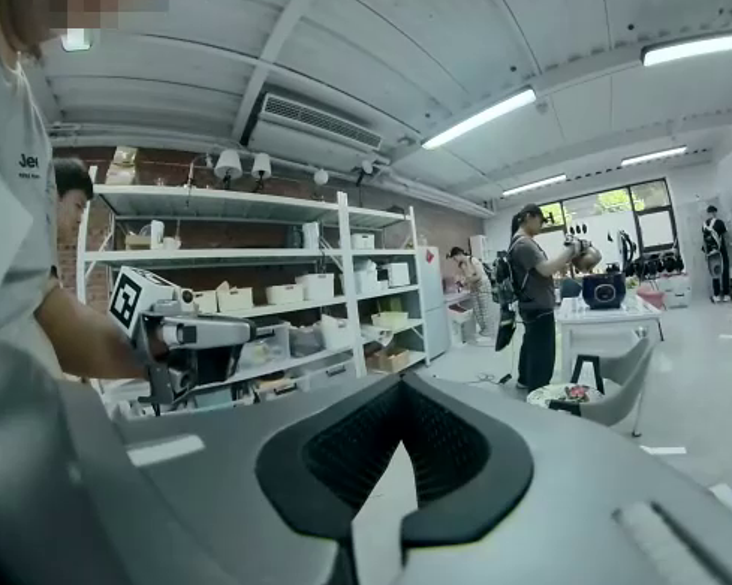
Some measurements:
What's the z-distance of the surface at [595, 392] from the camera? -> The camera is 0.73 meters from the surface at [595, 392].
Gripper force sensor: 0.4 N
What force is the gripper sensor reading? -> The gripper force sensor reads 0.4 N.
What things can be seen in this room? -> There are several people, white metal shelves with bins and boxes, a white table with a dark pot-like appliance on it, a grey chair, ceiling lights, an air conditioning unit, windows and a black gripper.
Which of these two is further from the camera: the distant white table located at [607, 316], the surface at [322, 273]? -> That's the surface at [322, 273].
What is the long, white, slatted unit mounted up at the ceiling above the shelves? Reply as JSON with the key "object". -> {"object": "air conditioner"}
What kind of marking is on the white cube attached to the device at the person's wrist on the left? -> It has a black and white square marker pattern, like a fiducial tag.
